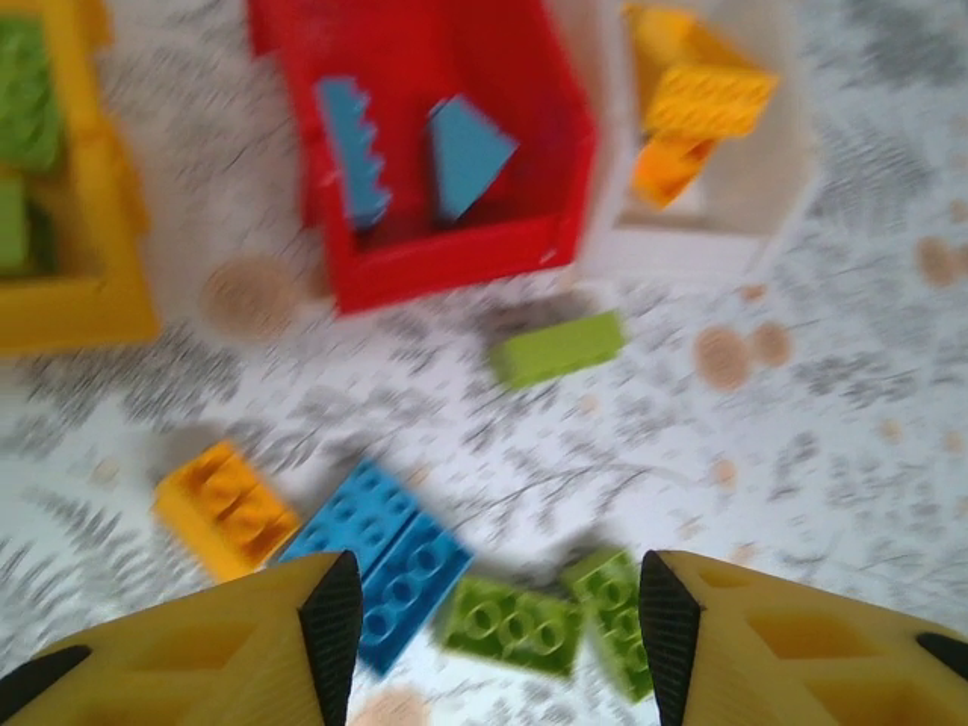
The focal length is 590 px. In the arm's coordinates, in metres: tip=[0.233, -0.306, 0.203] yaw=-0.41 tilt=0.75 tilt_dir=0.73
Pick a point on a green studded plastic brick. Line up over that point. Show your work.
Green studded plastic brick: pixel (492, 620)
Where the gripper would land: (354, 530)
Gap right in the picture: about 0.060 m
Gap up in the picture: about -0.041 m
Picture right, in the arm's axes = (cos(yaw), sin(yaw)) = (cos(-0.41), sin(-0.41)) = (0.917, -0.399)
Picture up, in the arm's axes = (-sin(yaw), cos(yaw)) = (0.399, 0.917)
Move = gap right * picture right + gap up * picture up = 0.060 * (0.917, -0.399) + (-0.041) * (0.399, 0.917) = (0.039, -0.062) m
Target = tip + move = (0.233, -0.306) + (0.039, -0.062) = (0.272, -0.368) m
Length of the move = sqrt(0.039^2 + (-0.062)^2) = 0.073 m
Lined up to begin with (within 0.02 m)? 0.073 >= 0.02, so no
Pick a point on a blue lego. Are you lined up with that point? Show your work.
Blue lego: pixel (472, 150)
Where the gripper would land: (354, 530)
Gap right in the picture: about 0.047 m
Gap up in the picture: about 0.172 m
Picture right, in the arm's axes = (cos(yaw), sin(yaw)) = (cos(-0.41), sin(-0.41)) = (0.917, -0.399)
Picture up, in the arm's axes = (-sin(yaw), cos(yaw)) = (0.399, 0.917)
Move = gap right * picture right + gap up * picture up = 0.047 * (0.917, -0.399) + 0.172 * (0.399, 0.917) = (0.112, 0.139) m
Target = tip + move = (0.233, -0.306) + (0.112, 0.139) = (0.345, -0.167) m
Length of the move = sqrt(0.112^2 + 0.139^2) = 0.179 m
Lined up (within 0.02 m)? 0.179 >= 0.02, so no
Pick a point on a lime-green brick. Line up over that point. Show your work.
Lime-green brick: pixel (602, 581)
Where the gripper would land: (354, 530)
Gap right in the picture: about 0.117 m
Gap up in the picture: about -0.028 m
Picture right, in the arm's axes = (cos(yaw), sin(yaw)) = (cos(-0.41), sin(-0.41)) = (0.917, -0.399)
Picture up, in the arm's axes = (-sin(yaw), cos(yaw)) = (0.399, 0.917)
Move = gap right * picture right + gap up * picture up = 0.117 * (0.917, -0.399) + (-0.028) * (0.399, 0.917) = (0.096, -0.072) m
Target = tip + move = (0.233, -0.306) + (0.096, -0.072) = (0.329, -0.378) m
Length of the move = sqrt(0.096^2 + (-0.072)^2) = 0.120 m
Lined up to begin with (within 0.02 m)? 0.120 >= 0.02, so no
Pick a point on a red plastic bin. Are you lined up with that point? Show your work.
Red plastic bin: pixel (415, 53)
Where the gripper would land: (354, 530)
Gap right in the picture: about 0.025 m
Gap up in the picture: about 0.243 m
Picture right, in the arm's axes = (cos(yaw), sin(yaw)) = (cos(-0.41), sin(-0.41)) = (0.917, -0.399)
Picture up, in the arm's axes = (-sin(yaw), cos(yaw)) = (0.399, 0.917)
Move = gap right * picture right + gap up * picture up = 0.025 * (0.917, -0.399) + 0.243 * (0.399, 0.917) = (0.120, 0.213) m
Target = tip + move = (0.233, -0.306) + (0.120, 0.213) = (0.353, -0.093) m
Length of the move = sqrt(0.120^2 + 0.213^2) = 0.244 m
Lined up (within 0.02 m)? 0.244 >= 0.02, so no
